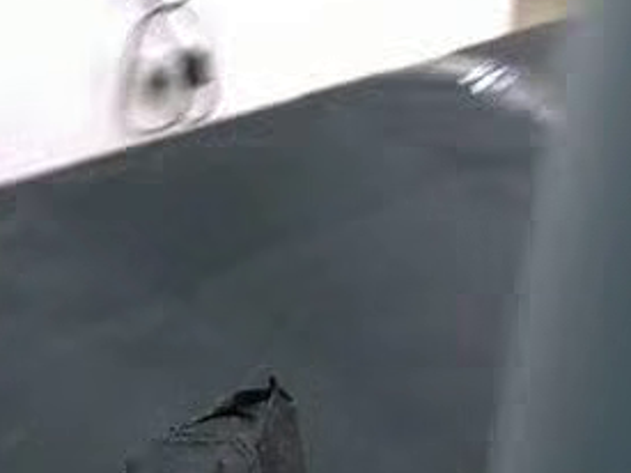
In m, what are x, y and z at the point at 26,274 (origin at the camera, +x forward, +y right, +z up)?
(0.442, -0.128, -0.018)

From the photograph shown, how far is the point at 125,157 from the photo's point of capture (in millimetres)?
551

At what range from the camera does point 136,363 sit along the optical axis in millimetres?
386

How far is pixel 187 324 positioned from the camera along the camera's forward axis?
0.410 meters

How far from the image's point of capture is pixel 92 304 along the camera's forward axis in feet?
1.383

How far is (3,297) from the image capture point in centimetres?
42.4

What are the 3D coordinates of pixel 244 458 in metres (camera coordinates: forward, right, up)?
(0.087, -0.007, -0.021)

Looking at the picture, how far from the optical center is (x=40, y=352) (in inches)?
15.37

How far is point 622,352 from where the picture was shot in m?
0.058

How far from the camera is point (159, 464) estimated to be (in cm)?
8.5

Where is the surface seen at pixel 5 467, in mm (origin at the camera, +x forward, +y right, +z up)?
(331, -105, -80)

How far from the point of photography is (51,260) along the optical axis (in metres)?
0.452
